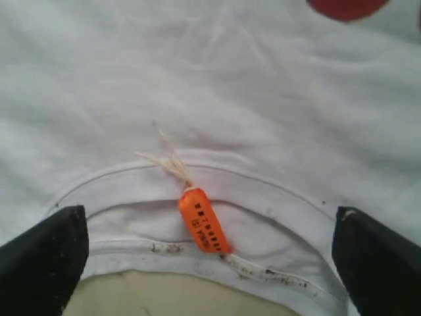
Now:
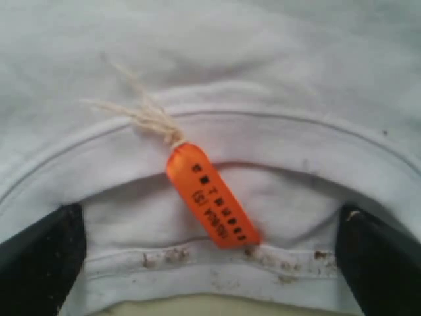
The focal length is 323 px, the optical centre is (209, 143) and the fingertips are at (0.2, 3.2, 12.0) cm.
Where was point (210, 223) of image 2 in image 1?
[199, 238]
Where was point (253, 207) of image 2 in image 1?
[230, 230]
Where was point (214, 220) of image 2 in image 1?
[202, 237]
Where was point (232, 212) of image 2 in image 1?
[215, 234]
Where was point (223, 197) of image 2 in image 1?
[211, 224]
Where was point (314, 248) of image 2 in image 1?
[266, 267]
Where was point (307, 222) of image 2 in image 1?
[264, 248]
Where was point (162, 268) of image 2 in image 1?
[164, 254]
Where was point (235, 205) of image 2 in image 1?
[218, 229]
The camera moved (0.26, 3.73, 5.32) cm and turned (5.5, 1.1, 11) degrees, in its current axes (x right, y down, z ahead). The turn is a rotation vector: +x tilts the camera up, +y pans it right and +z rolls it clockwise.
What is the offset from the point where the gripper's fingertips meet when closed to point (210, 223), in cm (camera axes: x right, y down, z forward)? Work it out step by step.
In image 1: (199, 238)
Lens distortion: small
With the camera's turn undone = (199, 238) rotated by (-5.5, -1.1, -11) degrees = (214, 273)
Parallax in y = 273 - 223 = 50 px
Pixels from centre = 273 - 143 = 130 px
Depth = (focal length · move down - pixels from centre · move ahead) / parallax = (323 · 3.73 - 130 · 5.32) / 50 = (1204.79 - 691.6) / 50 = 513.19 / 50 = 10.3 cm
Right of the camera = (x - centre x) · depth / focal length = (210 - 209) · 10.3 / 323 = 0.0 cm
Down from the camera = (y - centre y) · depth / focal length = (223 - 143) · 10.3 / 323 = 2.6 cm
From the fingertips = (right, down, depth) - fingertips = (0.0, 2.6, 10.3) - (0.2, 3.2, 12.0) = (-0.2, -0.6, -1.7) cm
Between the fingers? maybe
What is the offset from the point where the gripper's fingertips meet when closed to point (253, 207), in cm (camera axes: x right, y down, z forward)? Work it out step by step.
In image 1: (230, 230)
Lens distortion: small
With the camera's turn undone = (230, 230) rotated by (-5.5, -1.1, -11) degrees = (244, 259)
Parallax in y = 259 - 207 = 52 px
Pixels from centre = 259 - 143 = 116 px
Depth = (focal length · move down - pixels from centre · move ahead) / parallax = (323 · 3.73 - 116 · 5.32) / 52 = (1204.79 - 617.12) / 52 = 587.67 / 52 = 11.3 cm
Right of the camera = (x - centre x) · depth / focal length = (253 - 209) · 11.3 / 323 = 1.5 cm
Down from the camera = (y - centre y) · depth / focal length = (207 - 143) · 11.3 / 323 = 2.2 cm
From the fingertips = (right, down, depth) - fingertips = (1.5, 2.2, 11.3) - (0.2, 3.2, 12.0) = (1.3, -1.0, -0.7) cm
Between the fingers? maybe
